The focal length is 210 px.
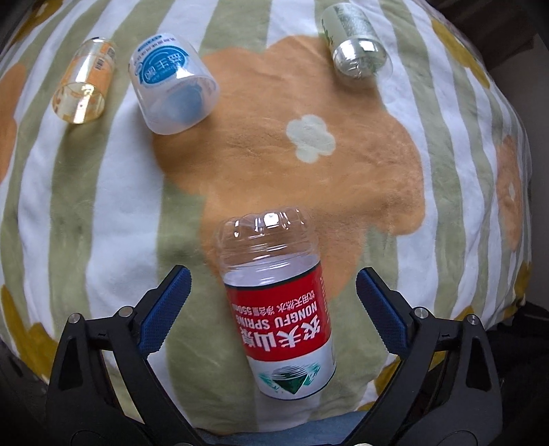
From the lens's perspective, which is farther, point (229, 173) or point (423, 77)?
point (423, 77)

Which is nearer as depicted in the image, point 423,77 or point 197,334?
point 197,334

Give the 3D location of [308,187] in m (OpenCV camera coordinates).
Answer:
(0.030, -0.023, 0.177)

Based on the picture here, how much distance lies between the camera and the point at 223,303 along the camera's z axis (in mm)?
159

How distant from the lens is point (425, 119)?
0.725 ft

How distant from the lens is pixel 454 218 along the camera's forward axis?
225 millimetres

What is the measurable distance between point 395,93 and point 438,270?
241 mm

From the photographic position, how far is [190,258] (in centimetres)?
15.6

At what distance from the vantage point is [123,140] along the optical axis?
14.8 centimetres

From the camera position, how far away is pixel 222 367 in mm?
153

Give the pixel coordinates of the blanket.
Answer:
(343, 171)

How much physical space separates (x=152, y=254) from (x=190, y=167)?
3.07 inches

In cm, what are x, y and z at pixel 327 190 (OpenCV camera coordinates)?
(4.7, -2.1, 18.0)

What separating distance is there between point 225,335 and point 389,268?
17.3 centimetres

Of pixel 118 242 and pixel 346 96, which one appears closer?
pixel 118 242

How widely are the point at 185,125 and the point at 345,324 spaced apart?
0.23 meters

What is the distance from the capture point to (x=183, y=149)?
6.24 inches

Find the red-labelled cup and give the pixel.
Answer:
(280, 308)

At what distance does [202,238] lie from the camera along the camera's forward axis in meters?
0.16
